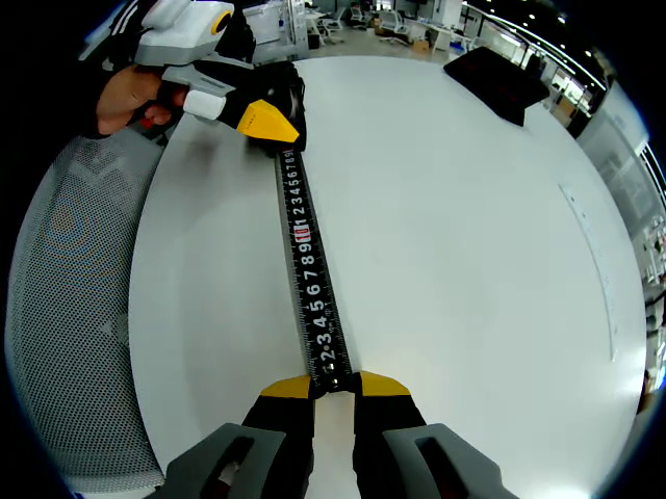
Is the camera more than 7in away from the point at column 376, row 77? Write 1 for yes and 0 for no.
1
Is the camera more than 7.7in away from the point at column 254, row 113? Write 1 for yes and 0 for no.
0
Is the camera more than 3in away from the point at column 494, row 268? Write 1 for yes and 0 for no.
1
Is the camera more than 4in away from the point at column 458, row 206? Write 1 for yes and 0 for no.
1
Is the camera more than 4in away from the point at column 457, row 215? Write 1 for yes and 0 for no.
1
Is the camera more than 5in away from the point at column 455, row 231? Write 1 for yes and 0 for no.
1
